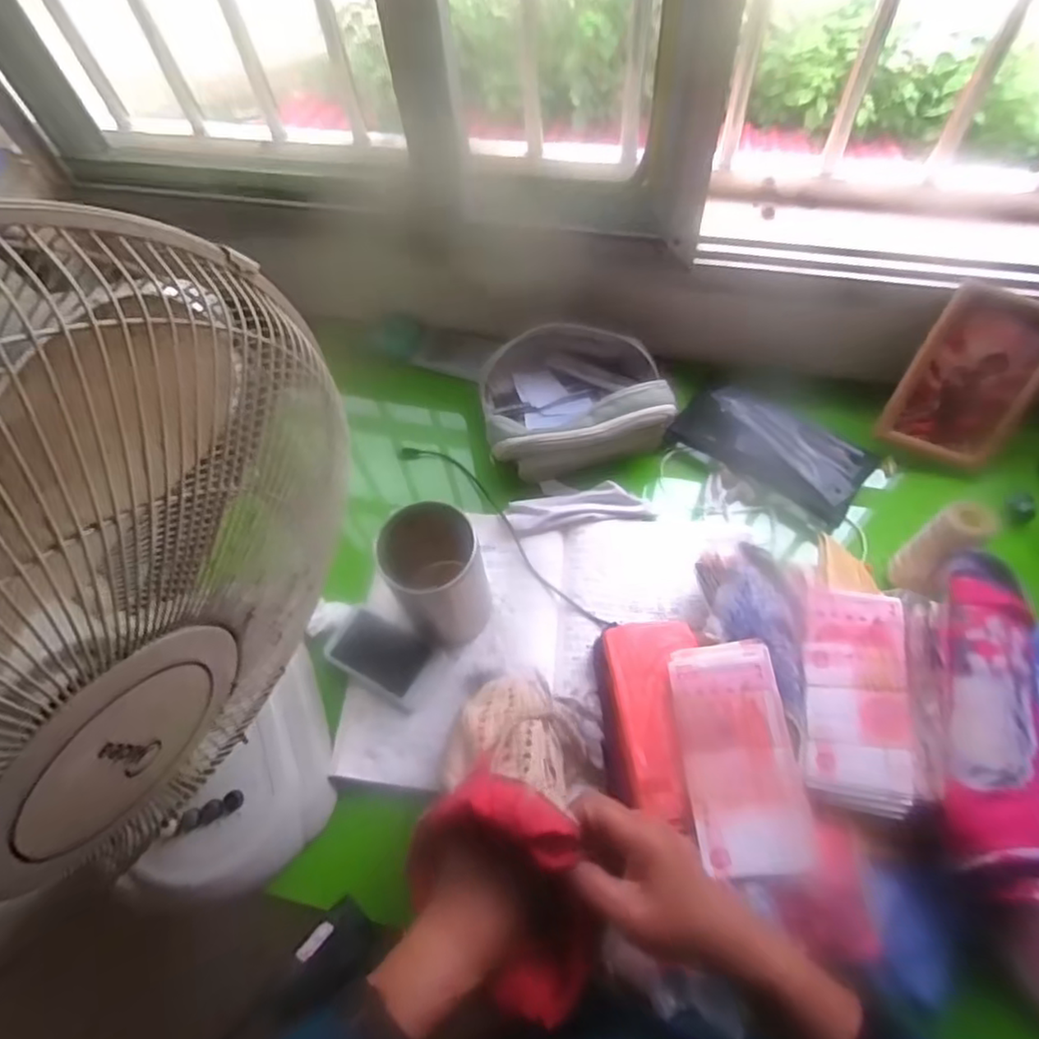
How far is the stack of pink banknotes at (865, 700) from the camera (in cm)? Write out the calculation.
Edges: (865, 593), (865, 811)
True size ≈ 18.5 cm
Apparent size = 811 - 593 = 218 px
Focal length ≈ 650 px
Depth = focal length × true size / apparent size = 650 × 18.5 / 218 = 55.2 cm
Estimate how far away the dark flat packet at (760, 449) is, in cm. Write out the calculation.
Edges: (691, 399), (855, 496)
True size ≈ 22.6 cm
Apparent size = √((855 - 691)² + (496 - 399)²) = 191 px
Depth = focal length × true size / apparent size = 650 × 22.6 / 191 = 76.9 cm
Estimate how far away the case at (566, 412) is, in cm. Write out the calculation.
Edges: (480, 402), (676, 402)
True size ≈ 23.0 cm
Apparent size = 676 - 480 = 196 px
Depth = focal length × true size / apparent size = 650 × 23.0 / 196 = 76.3 cm
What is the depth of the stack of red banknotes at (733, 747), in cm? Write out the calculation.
Edges: (717, 644), (765, 878)
True size ≈ 19.9 cm
Apparent size = √((765 - 717)² + (878 - 644)²) = 239 px
Depth = focal length × true size / apparent size = 650 × 19.9 / 239 = 54.1 cm
